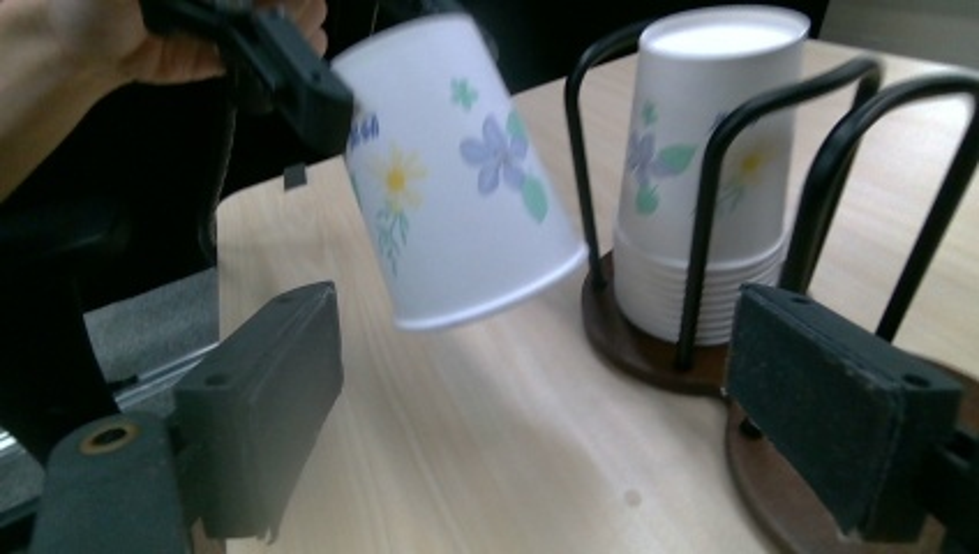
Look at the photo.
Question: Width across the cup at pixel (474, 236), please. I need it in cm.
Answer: 5.6 cm

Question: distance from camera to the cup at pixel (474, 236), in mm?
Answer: 142 mm

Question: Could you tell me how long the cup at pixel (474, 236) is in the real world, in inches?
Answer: 3.3 in

